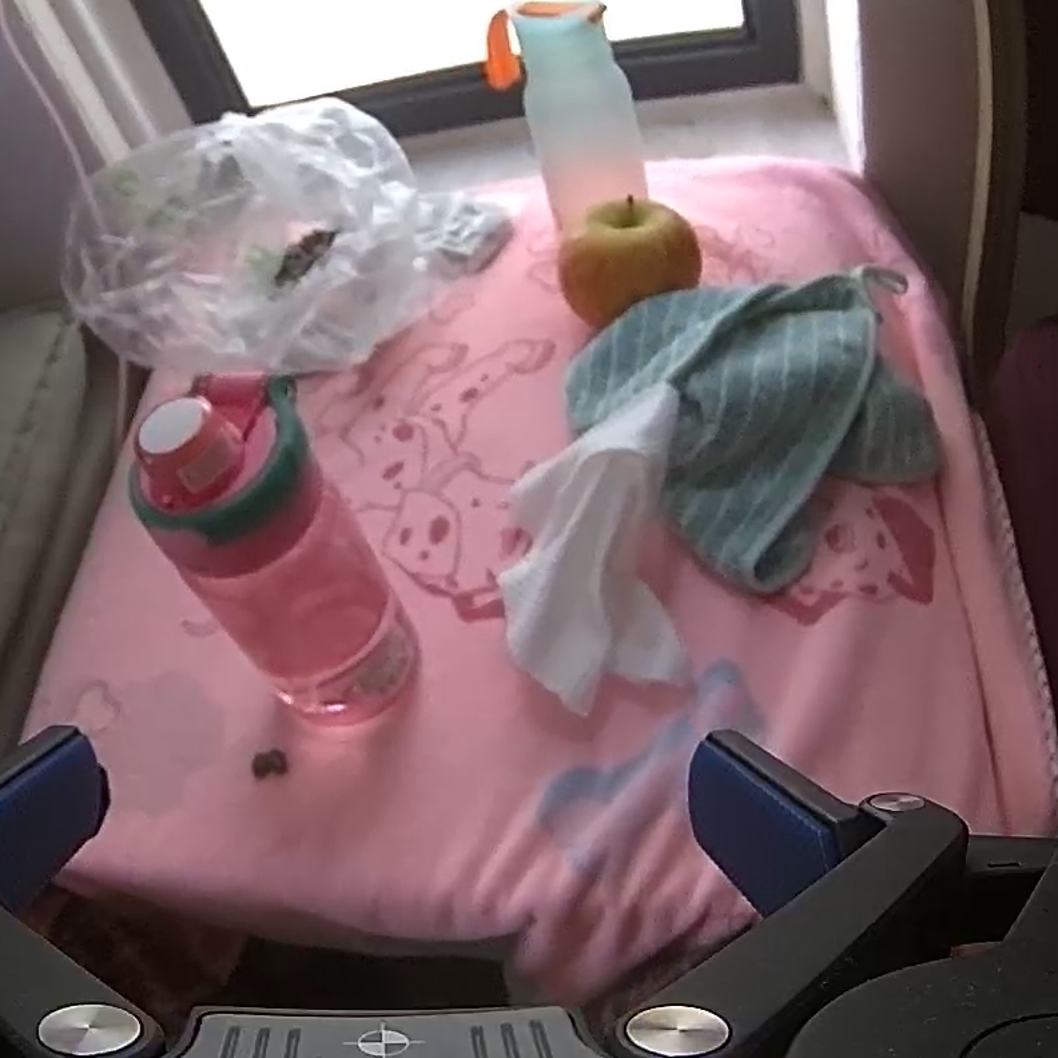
<question>How far is the white cloth near (584, 616) away from the teal towel near (776, 374)? [centimetres] Round it. Digits only.</question>
<answer>15</answer>
<question>The bottle near (235, 501): how wide? [centimetres] Round it. Digits only.</question>
<answer>7</answer>
<question>Depth of the bottle near (235, 501) from the viewer? [centimetres] Round it. Digits only.</question>
<answer>35</answer>
